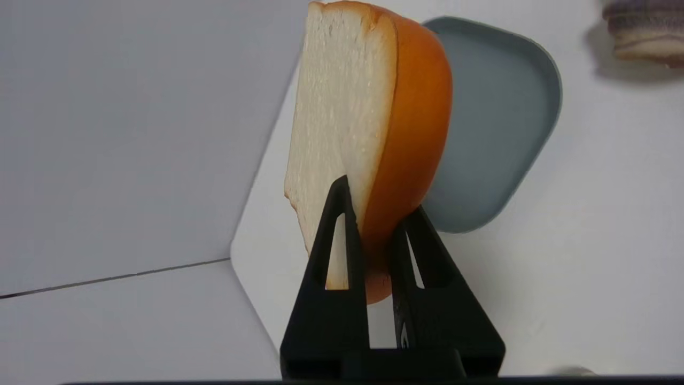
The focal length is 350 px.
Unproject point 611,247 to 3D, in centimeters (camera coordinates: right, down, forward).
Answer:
(15.1, 2.9, 19.1)

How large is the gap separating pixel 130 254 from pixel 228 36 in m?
0.292

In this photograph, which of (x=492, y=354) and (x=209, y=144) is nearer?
(x=492, y=354)

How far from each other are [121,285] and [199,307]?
0.101 m

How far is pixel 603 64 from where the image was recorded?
0.192m

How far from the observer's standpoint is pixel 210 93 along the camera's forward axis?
1.213ft

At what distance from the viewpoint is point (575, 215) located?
203 millimetres

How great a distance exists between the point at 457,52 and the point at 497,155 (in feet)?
0.267

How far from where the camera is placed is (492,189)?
0.779ft

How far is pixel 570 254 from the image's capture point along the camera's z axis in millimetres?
206

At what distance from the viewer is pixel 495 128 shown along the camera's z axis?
0.769ft

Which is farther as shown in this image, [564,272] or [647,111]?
[564,272]

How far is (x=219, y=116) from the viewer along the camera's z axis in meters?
0.392

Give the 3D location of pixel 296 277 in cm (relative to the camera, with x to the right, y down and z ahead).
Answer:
(-5.3, 9.9, 41.4)

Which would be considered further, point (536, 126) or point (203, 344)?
point (203, 344)

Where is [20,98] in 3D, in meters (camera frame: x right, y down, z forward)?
(-0.263, -0.079, 0.280)

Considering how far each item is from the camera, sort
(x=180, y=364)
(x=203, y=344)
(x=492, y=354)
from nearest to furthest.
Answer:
(x=492, y=354) < (x=180, y=364) < (x=203, y=344)

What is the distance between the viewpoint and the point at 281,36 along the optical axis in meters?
0.374

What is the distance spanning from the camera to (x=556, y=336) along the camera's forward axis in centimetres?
21.2

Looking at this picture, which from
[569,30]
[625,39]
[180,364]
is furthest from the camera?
[180,364]

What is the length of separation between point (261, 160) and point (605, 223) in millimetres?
378

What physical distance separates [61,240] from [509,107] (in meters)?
0.454

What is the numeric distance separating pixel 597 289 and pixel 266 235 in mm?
362
